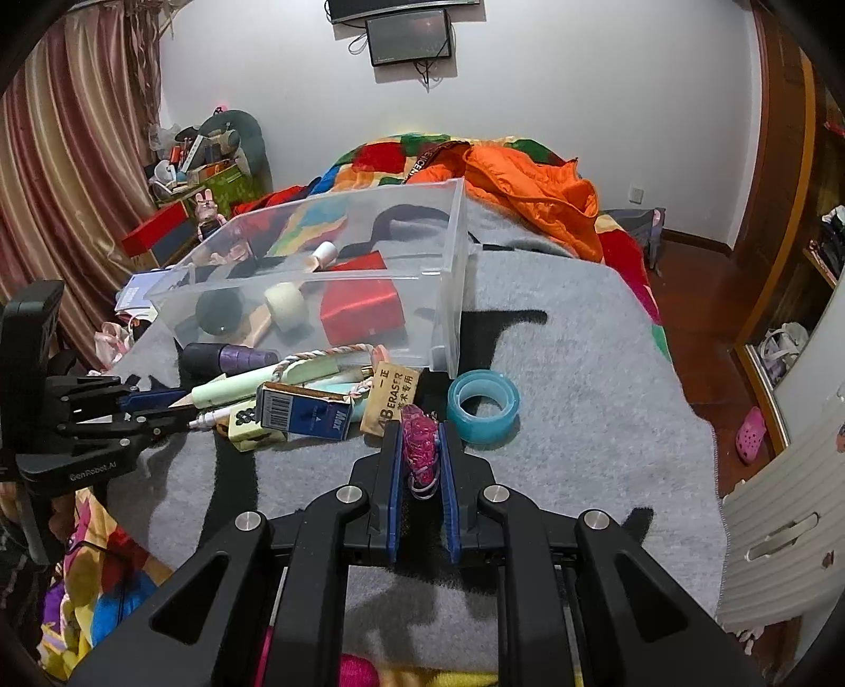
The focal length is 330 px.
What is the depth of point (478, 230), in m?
0.434
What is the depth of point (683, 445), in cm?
13.9
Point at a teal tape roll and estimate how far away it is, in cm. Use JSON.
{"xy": [484, 405], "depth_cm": 18.6}
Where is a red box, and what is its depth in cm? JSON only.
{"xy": [362, 307], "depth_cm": 17.7}
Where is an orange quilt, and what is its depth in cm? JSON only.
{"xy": [528, 185], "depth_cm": 45.4}
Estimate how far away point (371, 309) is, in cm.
17.6
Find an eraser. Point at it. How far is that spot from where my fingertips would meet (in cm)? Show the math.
Where the fingertips would meet: at (419, 441), depth ≈ 12.9 cm
Eraser: at (391, 402), depth ≈ 16.9 cm
Ahead = object depth - fingertip depth = 16.9 - 12.9 = 4.0 cm
Right of the fingertips ≈ -1.4 cm
Down from the fingertips ≈ -1.0 cm
Total distance = √(ahead² + right² + down²) = √(4.0² + (-1.4)² + (-1.0)²) = 4.4 cm
